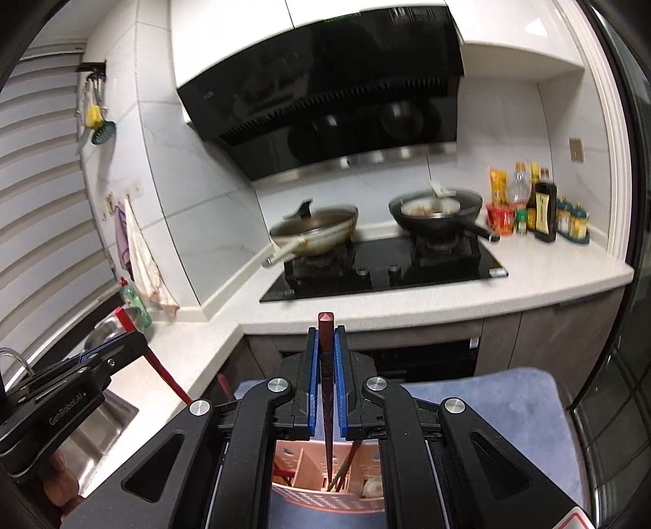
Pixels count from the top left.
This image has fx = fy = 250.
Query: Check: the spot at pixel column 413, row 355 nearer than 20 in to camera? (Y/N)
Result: N
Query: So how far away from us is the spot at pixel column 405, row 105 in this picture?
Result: 27.5 in
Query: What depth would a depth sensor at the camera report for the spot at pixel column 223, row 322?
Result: 28.7 in
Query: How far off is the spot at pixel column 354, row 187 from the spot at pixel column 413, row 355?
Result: 28.6 in
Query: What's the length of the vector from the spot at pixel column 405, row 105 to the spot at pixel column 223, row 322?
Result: 37.1 in
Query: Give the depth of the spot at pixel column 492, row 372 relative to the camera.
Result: 24.4 in
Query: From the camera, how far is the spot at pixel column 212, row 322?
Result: 29.3 in
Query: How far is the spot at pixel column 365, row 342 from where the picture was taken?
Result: 25.6 in
